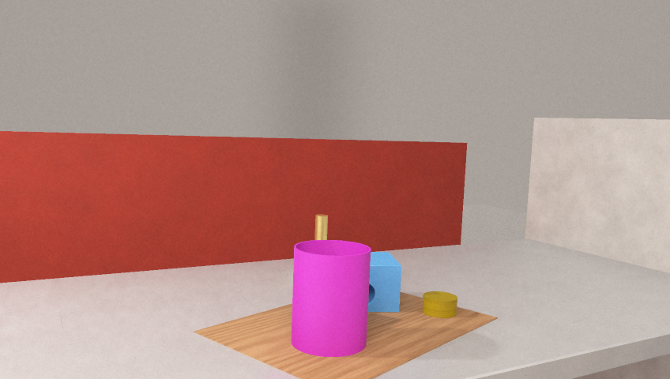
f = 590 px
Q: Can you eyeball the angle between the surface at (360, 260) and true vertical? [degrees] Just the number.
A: 0
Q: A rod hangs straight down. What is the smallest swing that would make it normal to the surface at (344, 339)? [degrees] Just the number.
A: 90
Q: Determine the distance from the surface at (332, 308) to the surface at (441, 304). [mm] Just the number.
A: 196
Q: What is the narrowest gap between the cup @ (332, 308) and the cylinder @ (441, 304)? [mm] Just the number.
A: 122
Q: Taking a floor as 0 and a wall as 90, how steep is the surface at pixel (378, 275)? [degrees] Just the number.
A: 90
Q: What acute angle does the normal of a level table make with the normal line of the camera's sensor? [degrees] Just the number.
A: 84
